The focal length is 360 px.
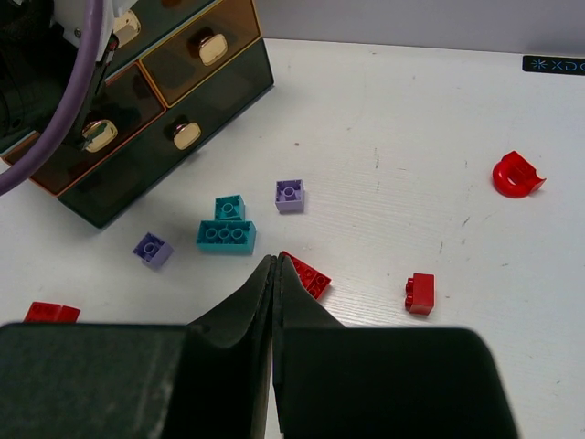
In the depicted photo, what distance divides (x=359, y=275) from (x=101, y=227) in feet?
1.117

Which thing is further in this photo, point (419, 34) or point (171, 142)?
point (419, 34)

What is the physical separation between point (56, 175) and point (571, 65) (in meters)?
0.662

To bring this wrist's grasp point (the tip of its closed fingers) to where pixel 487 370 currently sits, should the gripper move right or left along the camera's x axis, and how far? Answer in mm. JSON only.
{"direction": "right", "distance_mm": 24}

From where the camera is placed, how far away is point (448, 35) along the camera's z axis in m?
0.516

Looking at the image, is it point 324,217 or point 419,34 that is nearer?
point 324,217

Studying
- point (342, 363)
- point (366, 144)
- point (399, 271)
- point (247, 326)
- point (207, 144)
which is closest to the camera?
point (342, 363)

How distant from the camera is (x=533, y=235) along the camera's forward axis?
377 millimetres

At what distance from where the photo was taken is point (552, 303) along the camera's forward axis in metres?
0.342

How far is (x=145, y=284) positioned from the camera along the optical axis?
42.4 cm

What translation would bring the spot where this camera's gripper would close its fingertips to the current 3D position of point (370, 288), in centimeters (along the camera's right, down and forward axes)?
(8.8, 5.1, 22.9)

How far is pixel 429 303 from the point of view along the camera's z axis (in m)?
0.332

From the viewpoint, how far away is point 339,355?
0.032m

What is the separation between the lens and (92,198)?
1.424ft

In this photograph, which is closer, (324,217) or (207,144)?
(324,217)

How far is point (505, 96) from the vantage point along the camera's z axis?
1.547 ft

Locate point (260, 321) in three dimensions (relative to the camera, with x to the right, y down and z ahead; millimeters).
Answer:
(-7, 22, 83)

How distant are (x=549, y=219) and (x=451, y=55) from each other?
285mm

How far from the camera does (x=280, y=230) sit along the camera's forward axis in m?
0.429

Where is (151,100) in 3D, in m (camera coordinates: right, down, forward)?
(-0.166, -0.146, 0.416)

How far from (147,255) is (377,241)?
0.271 m

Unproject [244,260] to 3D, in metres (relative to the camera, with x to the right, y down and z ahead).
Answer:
(-0.056, 0.041, 0.418)

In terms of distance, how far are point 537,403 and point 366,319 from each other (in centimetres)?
15.9

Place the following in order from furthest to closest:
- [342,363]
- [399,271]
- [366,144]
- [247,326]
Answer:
[366,144], [399,271], [247,326], [342,363]

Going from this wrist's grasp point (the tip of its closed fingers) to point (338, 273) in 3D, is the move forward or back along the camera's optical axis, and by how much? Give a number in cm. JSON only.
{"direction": "forward", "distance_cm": 24.3}

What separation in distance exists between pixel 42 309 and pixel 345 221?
36.6 cm

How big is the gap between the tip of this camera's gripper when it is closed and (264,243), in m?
0.277
